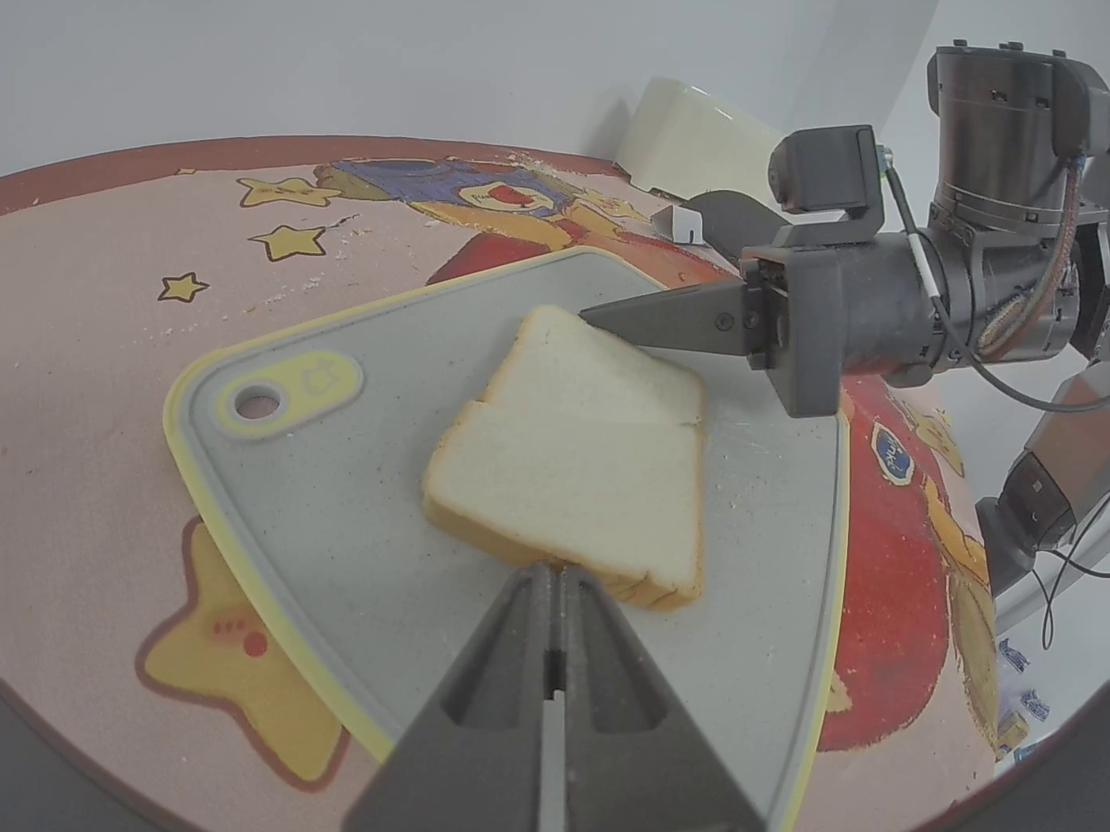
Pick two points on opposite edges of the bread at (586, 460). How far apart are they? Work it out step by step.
True size ≈ 7.2 cm
Edges: (468, 402), (702, 518)
Size in the image = √((702 − 468)² + (518 − 402)²) = 261 px
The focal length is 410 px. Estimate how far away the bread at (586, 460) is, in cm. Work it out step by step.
Distance from the camera = focal length × true size / size in the image = 410 × 7.2 / 261 = 11.3 cm
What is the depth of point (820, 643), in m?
0.10
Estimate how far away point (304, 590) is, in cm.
7.5
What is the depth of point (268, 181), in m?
0.23
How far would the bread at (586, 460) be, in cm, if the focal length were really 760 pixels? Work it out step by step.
Distance from the camera = focal length × true size / size in the image = 760 × 7.2 / 261 = 21.0 cm
